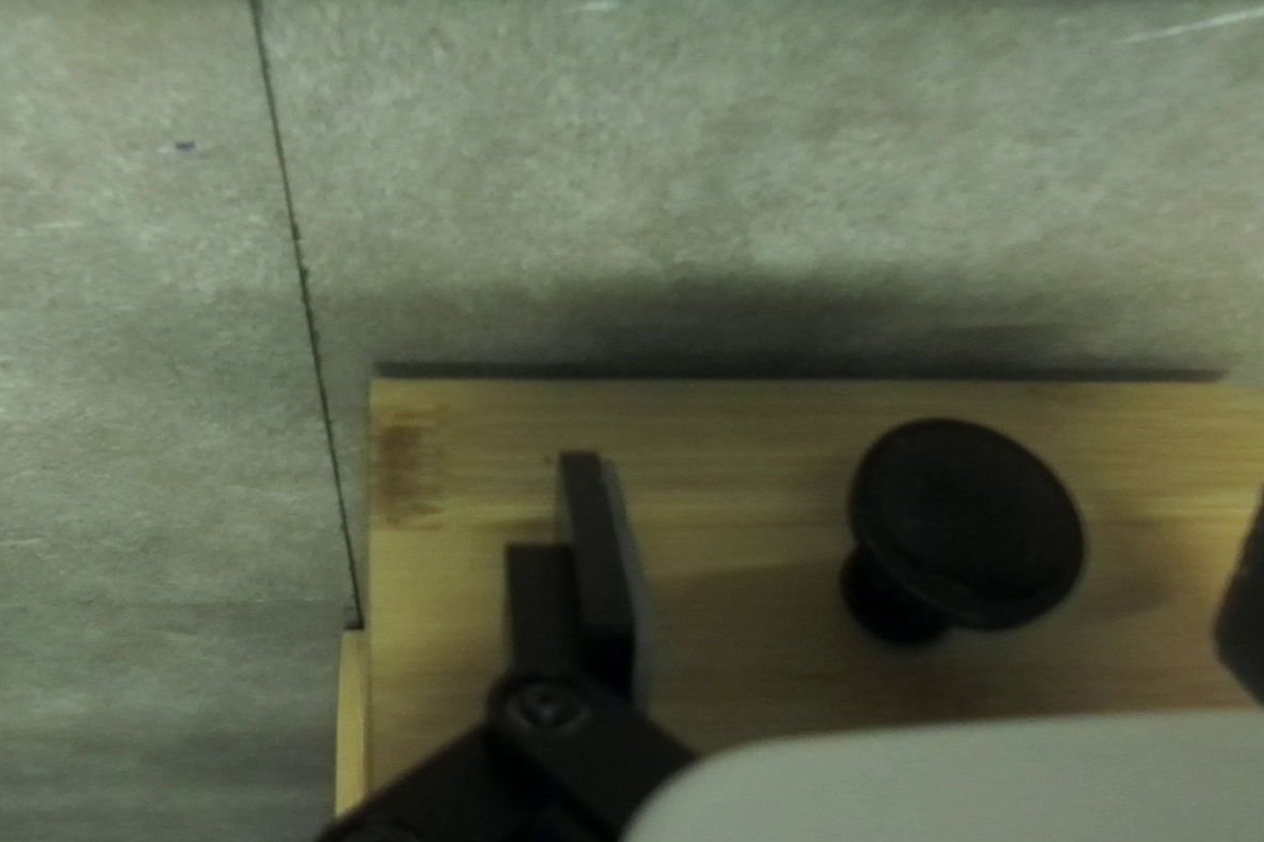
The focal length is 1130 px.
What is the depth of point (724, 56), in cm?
13.4
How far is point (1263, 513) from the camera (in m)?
0.147
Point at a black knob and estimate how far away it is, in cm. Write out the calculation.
Position in the image: (963, 522)
Edges: (851, 532), (1083, 532)
Size in pixels = 1083 - 851 = 232 px
Physical size: about 3.2 cm
Depth = focal length * physical size / size in pixels = 1130 * 3.2 / 232 = 15.6 cm
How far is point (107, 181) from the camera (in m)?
0.146
